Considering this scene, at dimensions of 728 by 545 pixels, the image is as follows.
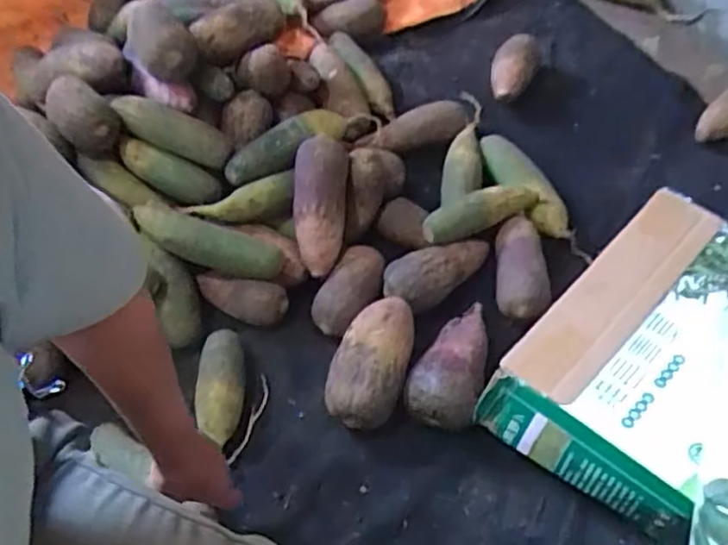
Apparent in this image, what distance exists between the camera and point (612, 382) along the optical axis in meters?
0.763

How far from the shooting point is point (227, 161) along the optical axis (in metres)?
0.877

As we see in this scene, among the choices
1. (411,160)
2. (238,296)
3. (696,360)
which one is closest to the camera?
(696,360)

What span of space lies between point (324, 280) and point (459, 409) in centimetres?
23.0

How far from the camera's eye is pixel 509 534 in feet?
2.546

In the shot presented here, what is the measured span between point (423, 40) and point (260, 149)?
447 millimetres

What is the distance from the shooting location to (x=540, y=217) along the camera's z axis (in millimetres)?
929

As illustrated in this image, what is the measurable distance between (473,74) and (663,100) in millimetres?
306

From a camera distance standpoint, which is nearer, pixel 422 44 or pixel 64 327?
pixel 64 327

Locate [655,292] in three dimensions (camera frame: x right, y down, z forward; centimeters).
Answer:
(34.9, 2.4, 81.9)

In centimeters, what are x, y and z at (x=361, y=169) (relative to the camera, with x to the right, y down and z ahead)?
(-0.3, -13.4, 88.7)

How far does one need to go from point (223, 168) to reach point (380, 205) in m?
0.211

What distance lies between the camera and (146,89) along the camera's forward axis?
901 mm

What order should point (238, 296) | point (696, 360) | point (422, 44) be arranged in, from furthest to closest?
point (422, 44) > point (238, 296) > point (696, 360)

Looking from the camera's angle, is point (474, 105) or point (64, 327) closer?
point (64, 327)

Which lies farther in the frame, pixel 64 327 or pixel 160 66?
pixel 160 66

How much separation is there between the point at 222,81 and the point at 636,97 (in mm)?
654

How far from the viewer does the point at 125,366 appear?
49.8 cm

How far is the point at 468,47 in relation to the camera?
3.903 feet

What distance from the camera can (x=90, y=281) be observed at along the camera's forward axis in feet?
1.176

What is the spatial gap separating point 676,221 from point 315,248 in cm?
46.2

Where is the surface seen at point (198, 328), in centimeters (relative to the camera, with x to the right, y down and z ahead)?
(-20.9, 7.1, 86.5)

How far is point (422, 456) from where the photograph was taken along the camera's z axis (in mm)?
810
